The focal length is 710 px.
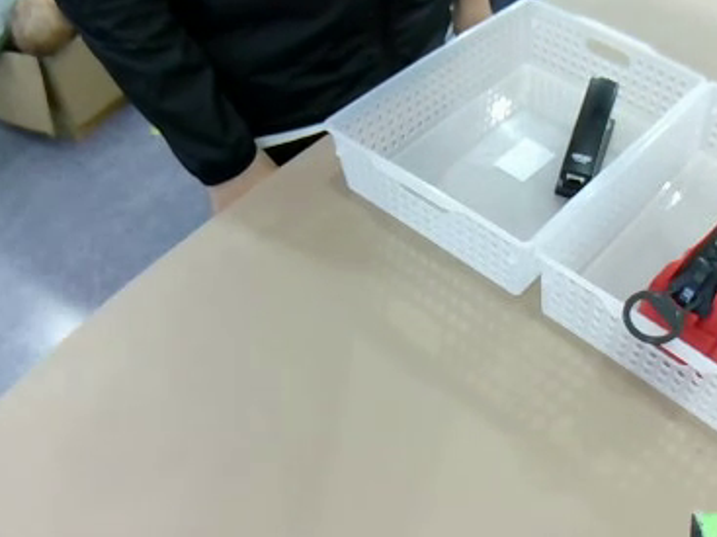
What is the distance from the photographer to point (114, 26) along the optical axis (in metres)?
0.60

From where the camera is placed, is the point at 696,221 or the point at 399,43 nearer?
the point at 696,221

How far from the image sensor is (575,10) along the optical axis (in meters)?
0.81

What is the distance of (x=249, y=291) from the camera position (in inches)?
22.82

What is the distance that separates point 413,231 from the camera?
60.2cm

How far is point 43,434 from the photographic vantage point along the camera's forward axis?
516mm

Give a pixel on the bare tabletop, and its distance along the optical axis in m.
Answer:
(401, 457), 0.474 m

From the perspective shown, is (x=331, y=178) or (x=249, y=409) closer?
(x=249, y=409)

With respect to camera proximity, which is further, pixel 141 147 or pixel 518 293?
pixel 141 147

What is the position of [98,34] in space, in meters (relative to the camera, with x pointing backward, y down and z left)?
(-0.609, -0.220, 0.243)

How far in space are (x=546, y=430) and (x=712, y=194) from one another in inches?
11.70

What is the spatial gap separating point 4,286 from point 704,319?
1.97 meters

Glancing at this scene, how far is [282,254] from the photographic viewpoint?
1.974 ft

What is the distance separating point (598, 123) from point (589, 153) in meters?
0.04

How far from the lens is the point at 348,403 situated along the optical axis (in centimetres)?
50.6

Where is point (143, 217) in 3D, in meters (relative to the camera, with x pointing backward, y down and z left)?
(-2.022, -0.157, 0.630)

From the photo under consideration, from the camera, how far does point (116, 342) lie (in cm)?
56.3

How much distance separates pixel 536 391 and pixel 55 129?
221.4cm
